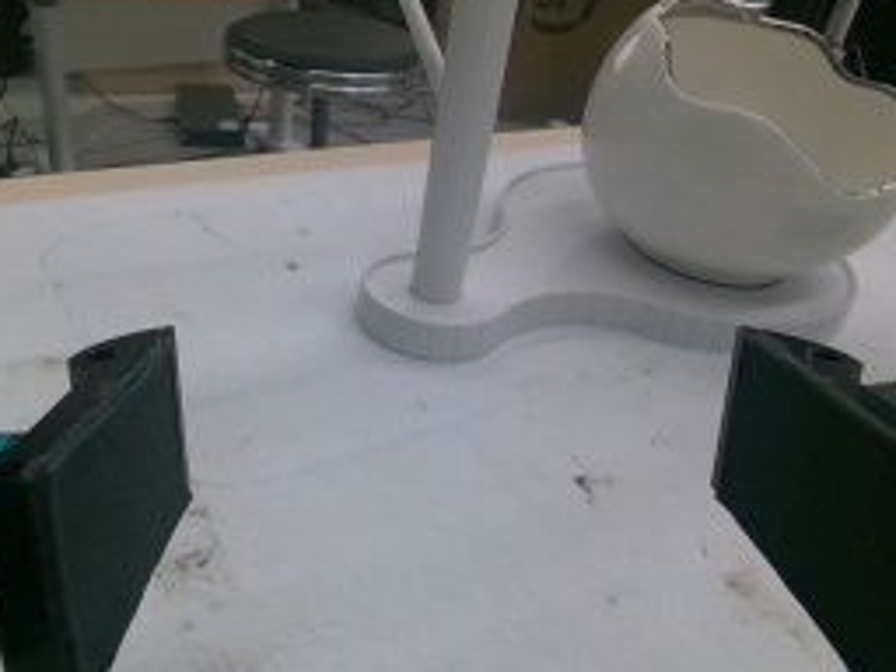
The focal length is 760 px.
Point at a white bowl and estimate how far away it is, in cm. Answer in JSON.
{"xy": [747, 148], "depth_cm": 27.1}
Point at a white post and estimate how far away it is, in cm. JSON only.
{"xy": [453, 218], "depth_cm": 27.1}
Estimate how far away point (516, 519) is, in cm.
21.9
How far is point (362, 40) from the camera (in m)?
1.196
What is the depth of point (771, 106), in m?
0.365
